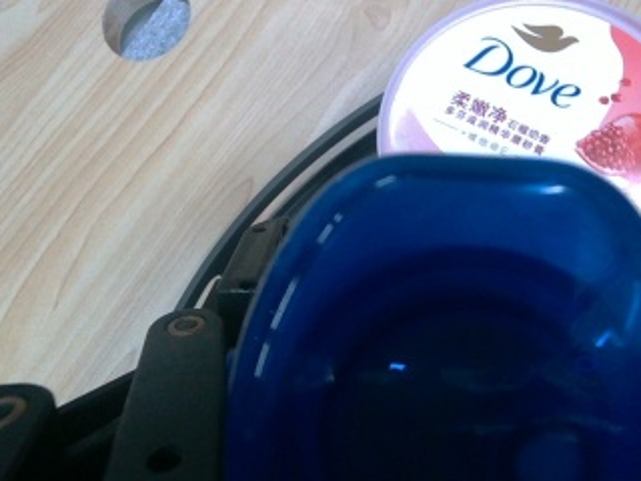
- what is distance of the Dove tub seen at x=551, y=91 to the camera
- Roughly 13.0 cm.
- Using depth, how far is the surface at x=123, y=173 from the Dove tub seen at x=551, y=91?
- Around 19.4 cm, point to point.
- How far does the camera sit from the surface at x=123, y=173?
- About 22.2 cm.
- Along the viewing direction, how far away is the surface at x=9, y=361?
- Looks like 21.3 cm.
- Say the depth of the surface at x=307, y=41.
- It's roughly 22.2 cm from the lens.
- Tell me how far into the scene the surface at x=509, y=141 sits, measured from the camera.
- Around 12.9 cm.
